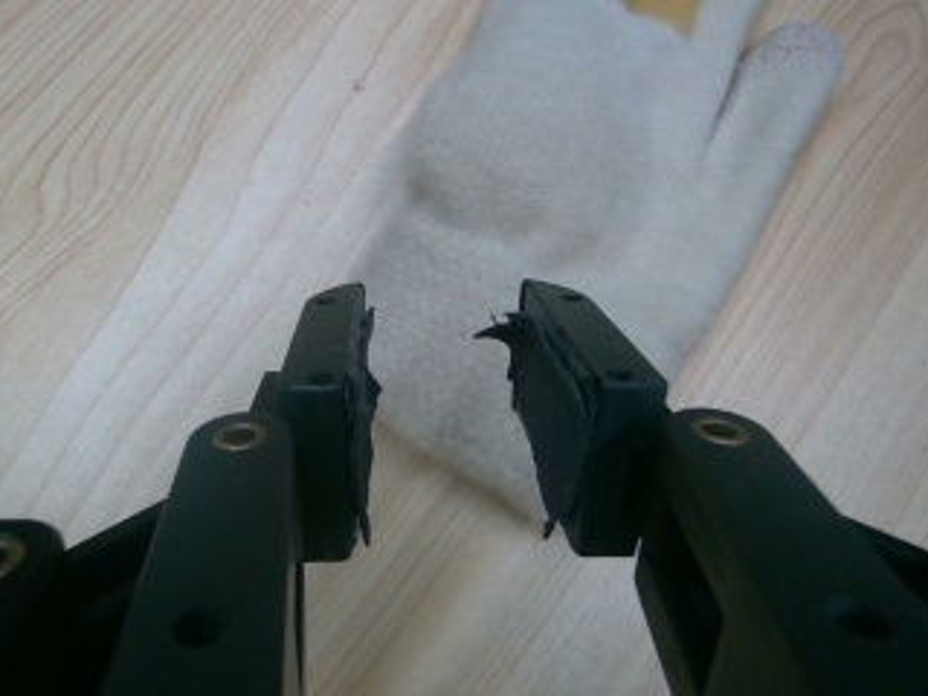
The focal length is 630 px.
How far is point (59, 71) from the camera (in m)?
0.185
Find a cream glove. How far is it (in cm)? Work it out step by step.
Pixel: (537, 218)
Opposite edges: (415, 111), (720, 301)
Size in the image = sqrt((720 - 415)^2 + (301 - 111)^2) = 359 px
Actual size: about 9.5 cm
Depth = focal length * actual size / size in the image = 630 * 9.5 / 359 = 16.7 cm
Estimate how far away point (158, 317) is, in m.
0.162
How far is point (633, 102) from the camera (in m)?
0.172
